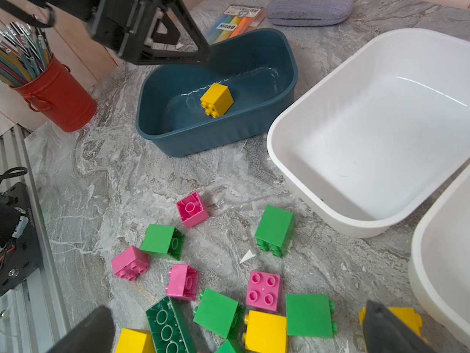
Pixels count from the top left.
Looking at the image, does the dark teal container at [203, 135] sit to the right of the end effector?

no

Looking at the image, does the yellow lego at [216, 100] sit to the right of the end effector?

no

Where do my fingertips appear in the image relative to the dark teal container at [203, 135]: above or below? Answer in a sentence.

The fingertips appear below the dark teal container at [203, 135] in the image.

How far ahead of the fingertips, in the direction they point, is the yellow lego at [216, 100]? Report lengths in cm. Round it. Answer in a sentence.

The forward offset of the yellow lego at [216, 100] from the gripper's fingertips along the gripper's pointing direction is 34 cm.

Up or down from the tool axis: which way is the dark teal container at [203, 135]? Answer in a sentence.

To aim directly at the dark teal container at [203, 135], the end effector must shift, in its own frame, down.

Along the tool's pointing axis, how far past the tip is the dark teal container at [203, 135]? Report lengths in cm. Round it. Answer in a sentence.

The approach-axis offset between the TCP and the dark teal container at [203, 135] is 28 cm.

